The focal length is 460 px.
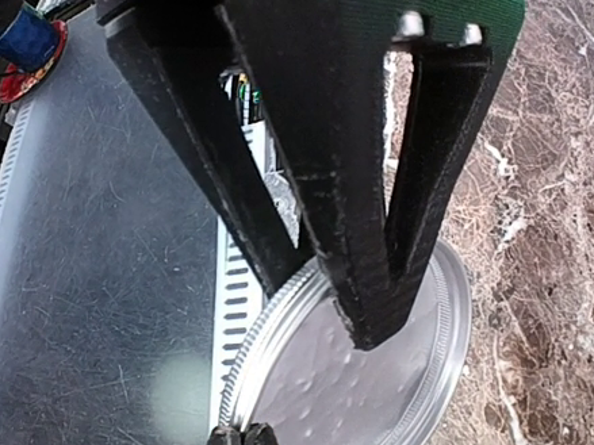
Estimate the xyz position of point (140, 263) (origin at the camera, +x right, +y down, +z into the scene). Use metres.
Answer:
(-0.131, 0.035, 0.372)

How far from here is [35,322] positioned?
0.399 metres

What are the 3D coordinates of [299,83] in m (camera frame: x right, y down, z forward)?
(0.001, -0.018, 0.058)

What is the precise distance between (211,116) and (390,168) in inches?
9.57

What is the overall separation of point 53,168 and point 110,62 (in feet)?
0.491

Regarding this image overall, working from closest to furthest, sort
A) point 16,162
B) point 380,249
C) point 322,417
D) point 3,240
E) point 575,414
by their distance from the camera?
point 380,249 → point 322,417 → point 575,414 → point 3,240 → point 16,162

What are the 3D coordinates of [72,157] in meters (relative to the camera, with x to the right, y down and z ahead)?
(-0.249, -0.072, 0.472)

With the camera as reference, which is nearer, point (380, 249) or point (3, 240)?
point (380, 249)

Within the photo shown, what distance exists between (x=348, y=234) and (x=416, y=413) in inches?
3.75

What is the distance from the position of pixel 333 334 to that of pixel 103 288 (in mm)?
323

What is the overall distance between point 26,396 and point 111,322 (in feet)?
0.434

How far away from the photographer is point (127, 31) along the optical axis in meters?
0.081

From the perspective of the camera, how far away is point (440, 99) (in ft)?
0.275

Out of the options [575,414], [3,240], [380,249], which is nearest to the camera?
[380,249]

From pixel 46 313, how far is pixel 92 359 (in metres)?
0.086

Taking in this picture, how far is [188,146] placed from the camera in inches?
3.63

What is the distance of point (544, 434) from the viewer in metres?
0.217

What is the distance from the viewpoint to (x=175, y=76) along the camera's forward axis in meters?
0.085

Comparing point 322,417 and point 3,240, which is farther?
point 3,240

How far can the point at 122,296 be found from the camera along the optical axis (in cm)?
36.6

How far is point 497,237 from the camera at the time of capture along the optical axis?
0.272 meters

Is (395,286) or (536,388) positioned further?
(536,388)

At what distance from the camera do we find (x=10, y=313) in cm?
42.1
